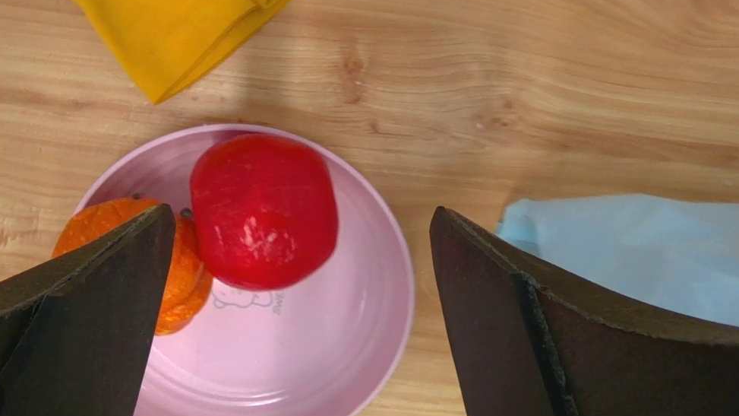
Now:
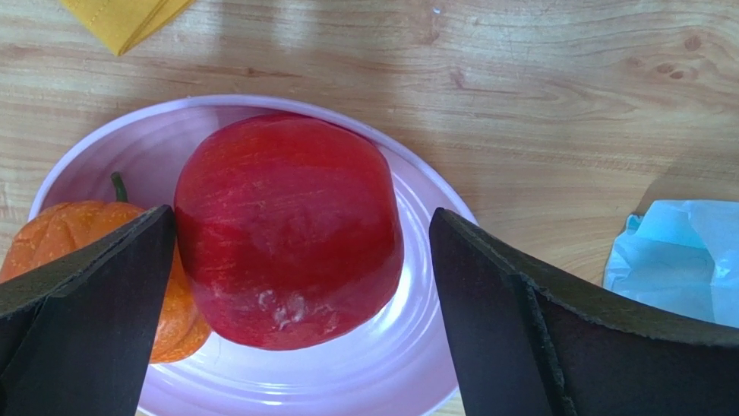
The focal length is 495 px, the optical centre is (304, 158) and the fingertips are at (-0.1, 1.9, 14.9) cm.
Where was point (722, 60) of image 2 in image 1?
[527, 115]
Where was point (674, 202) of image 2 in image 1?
[519, 208]
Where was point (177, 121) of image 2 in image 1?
[188, 151]
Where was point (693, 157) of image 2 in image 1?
[526, 179]
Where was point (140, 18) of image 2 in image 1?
[173, 80]
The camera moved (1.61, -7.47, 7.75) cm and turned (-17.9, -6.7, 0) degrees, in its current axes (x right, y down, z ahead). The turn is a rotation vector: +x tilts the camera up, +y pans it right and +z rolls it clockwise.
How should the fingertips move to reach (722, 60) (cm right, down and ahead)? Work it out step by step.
Same point in image 1: (527, 115)
Lens distortion: small
With the camera's turn undone = (527, 115) rotated by (17.9, 6.7, 0) degrees = (624, -60)
Shift in y = -60 − 60 = -120 px
Pixels from centre = -60 − 158 = -218 px
Depth = (focal length × move down − pixels from centre × move ahead) ÷ shift = (495 × (-7.47) − (-218) × 7.75) ÷ (-120) = (-3697.65 − (-1689.5)) ÷ (-120) = -2008.15 ÷ (-120) = 16.7 cm
Right of the camera ≈ 14.3 cm
Down from the camera ≈ -3.4 cm
Offset = (right, down, depth) − fingertips = (14.3, -3.4, 16.7) − (-0.1, 1.9, 14.9) = (14.4, -5.3, 1.8) cm
Would closing now pinch that exact spot? no
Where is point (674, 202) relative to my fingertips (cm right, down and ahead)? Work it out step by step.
Same point in image 1: (519, 208)
Lens distortion: small
With the camera's turn undone = (519, 208) rotated by (17.9, 6.7, 0) degrees = (597, 50)
Shift in y = 50 − 202 = -152 px
Pixels from centre = 50 − 158 = -108 px
Depth = (focal length × move down − pixels from centre × move ahead) ÷ shift = (495 × (-7.47) − (-108) × 7.75) ÷ (-152) = (-3697.65 − (-837)) ÷ (-152) = -2860.65 ÷ (-152) = 18.8 cm
Right of the camera ≈ 14.2 cm
Down from the camera ≈ 1.7 cm
Offset = (right, down, depth) − fingertips = (14.2, 1.7, 18.8) − (-0.1, 1.9, 14.9) = (14.3, -0.2, 3.9) cm
Would closing now pinch that exact spot? no
